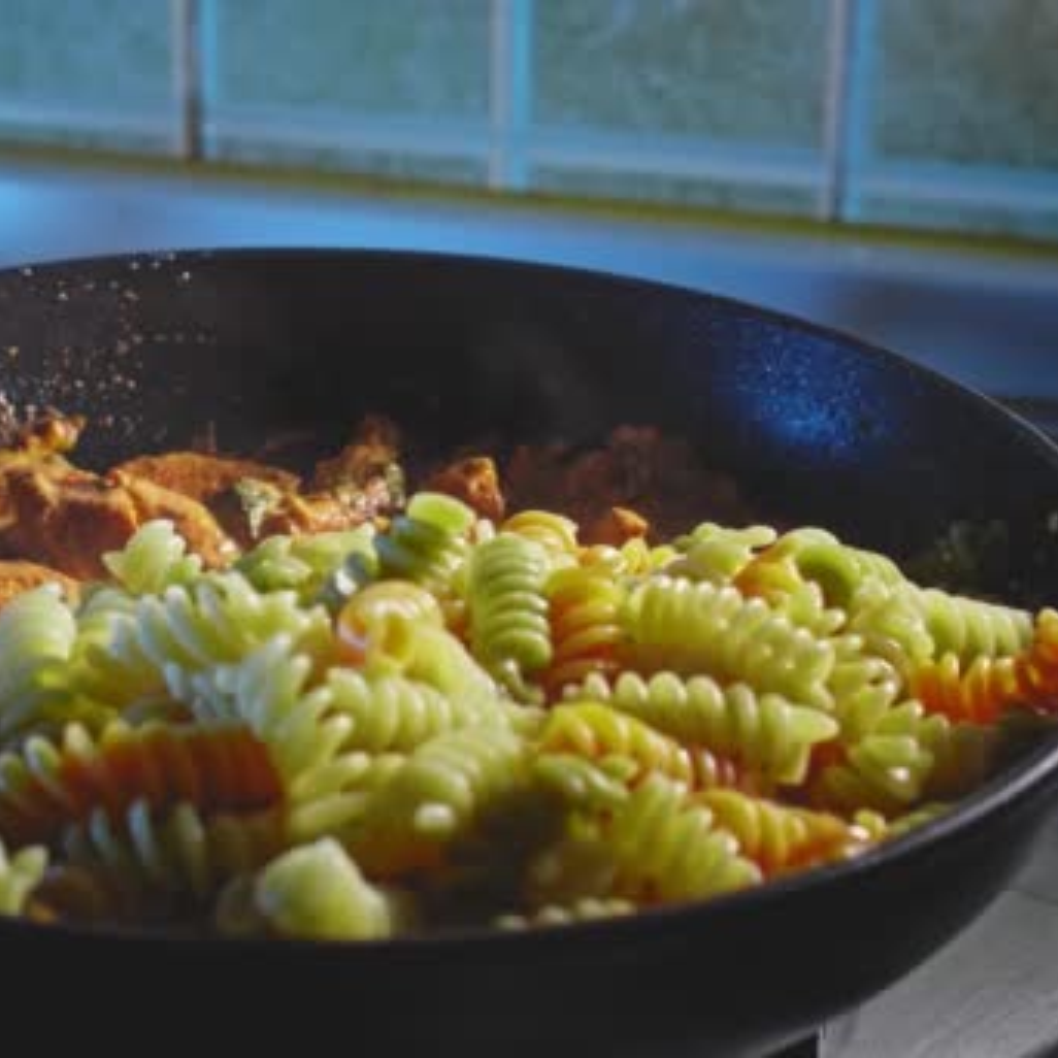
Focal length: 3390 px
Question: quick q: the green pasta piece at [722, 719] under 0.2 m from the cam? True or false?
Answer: False

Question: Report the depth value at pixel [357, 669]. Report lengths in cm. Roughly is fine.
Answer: About 55 cm

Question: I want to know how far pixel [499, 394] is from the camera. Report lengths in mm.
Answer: About 759 mm

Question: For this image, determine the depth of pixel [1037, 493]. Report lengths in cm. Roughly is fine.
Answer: About 64 cm

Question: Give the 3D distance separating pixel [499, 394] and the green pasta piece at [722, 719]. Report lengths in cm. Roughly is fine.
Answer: About 21 cm

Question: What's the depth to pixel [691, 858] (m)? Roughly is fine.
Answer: About 0.51 m

